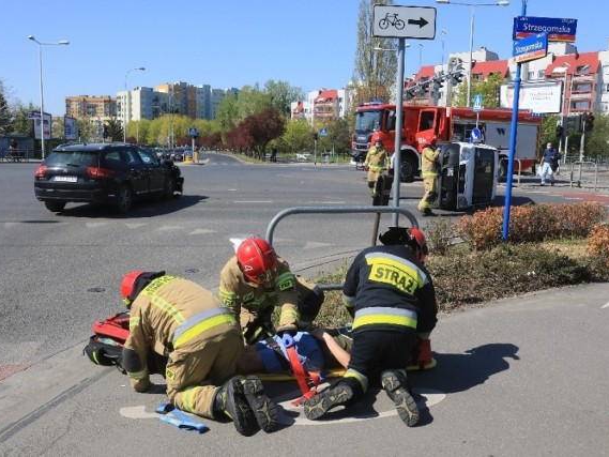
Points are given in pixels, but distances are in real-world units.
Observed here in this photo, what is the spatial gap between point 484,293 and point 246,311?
2853 millimetres

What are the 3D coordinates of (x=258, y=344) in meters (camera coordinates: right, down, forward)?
(-0.35, 0.87, 4.52)

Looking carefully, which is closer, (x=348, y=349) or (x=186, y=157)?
(x=348, y=349)

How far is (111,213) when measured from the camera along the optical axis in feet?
44.7

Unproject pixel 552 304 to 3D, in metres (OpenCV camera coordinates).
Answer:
(2.62, 0.80, 6.40)

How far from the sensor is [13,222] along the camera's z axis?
12312mm

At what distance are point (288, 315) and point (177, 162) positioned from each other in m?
49.5

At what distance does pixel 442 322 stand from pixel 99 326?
316 centimetres

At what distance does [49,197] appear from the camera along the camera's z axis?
42.9ft

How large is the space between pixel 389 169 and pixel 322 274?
11.7 m

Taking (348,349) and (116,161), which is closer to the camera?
(348,349)

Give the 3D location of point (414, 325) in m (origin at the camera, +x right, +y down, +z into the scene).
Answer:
(0.75, 0.66, 4.10)

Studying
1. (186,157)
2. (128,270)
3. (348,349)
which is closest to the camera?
(348,349)

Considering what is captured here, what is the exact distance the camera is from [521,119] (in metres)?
29.1

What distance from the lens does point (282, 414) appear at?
12.9 ft

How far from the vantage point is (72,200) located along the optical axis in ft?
42.6

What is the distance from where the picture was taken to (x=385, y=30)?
6.11m

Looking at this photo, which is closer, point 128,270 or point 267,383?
point 267,383

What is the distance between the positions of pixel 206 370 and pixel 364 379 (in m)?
1.06

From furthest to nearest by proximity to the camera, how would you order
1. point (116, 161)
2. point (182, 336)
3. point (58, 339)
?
point (116, 161), point (58, 339), point (182, 336)

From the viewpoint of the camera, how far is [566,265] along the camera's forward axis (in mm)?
7120

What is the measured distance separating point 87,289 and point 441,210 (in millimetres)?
10057

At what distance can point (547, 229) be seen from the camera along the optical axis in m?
9.42
